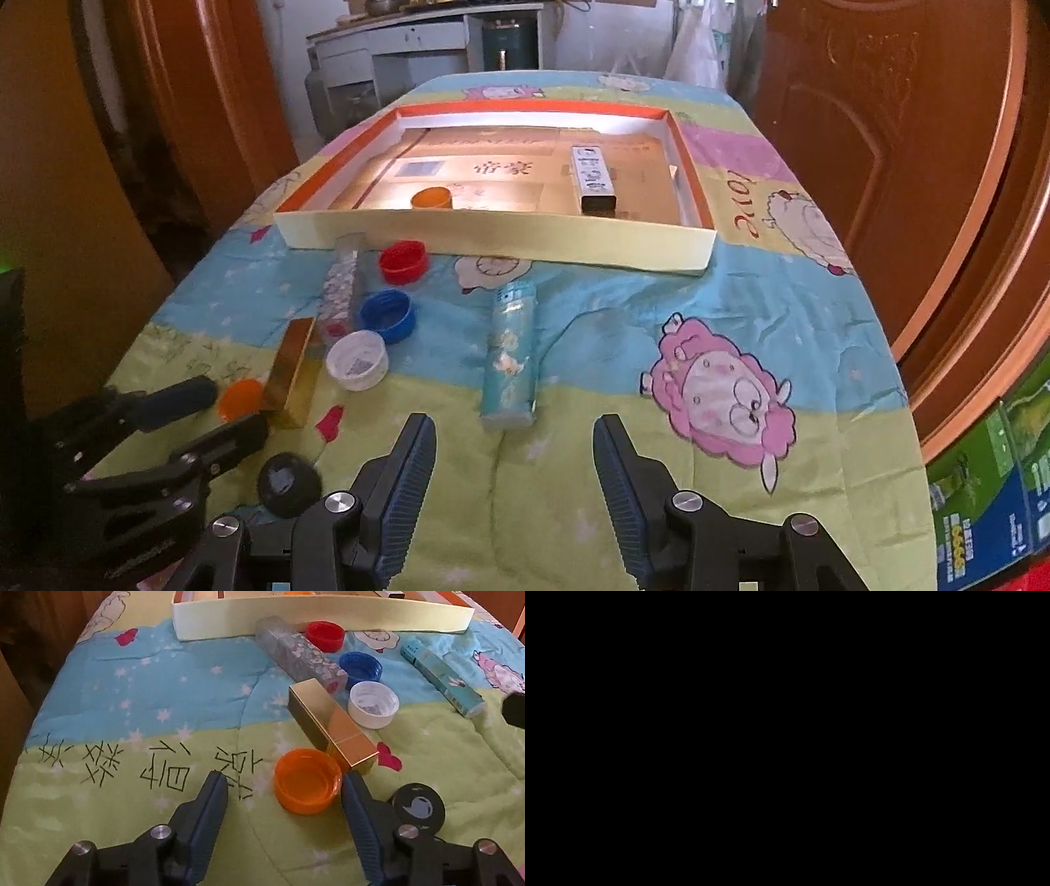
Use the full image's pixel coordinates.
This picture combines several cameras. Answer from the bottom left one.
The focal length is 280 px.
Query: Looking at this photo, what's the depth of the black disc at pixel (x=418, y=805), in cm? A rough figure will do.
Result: Roughly 11 cm.
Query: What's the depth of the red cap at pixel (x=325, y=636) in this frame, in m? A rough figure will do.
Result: It's roughly 0.22 m from the lens.
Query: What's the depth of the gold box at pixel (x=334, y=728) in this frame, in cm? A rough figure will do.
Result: Roughly 14 cm from the viewpoint.
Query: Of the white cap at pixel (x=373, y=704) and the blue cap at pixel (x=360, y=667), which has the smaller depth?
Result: The white cap is nearer.
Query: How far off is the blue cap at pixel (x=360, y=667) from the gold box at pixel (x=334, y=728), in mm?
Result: Looks like 74 mm.
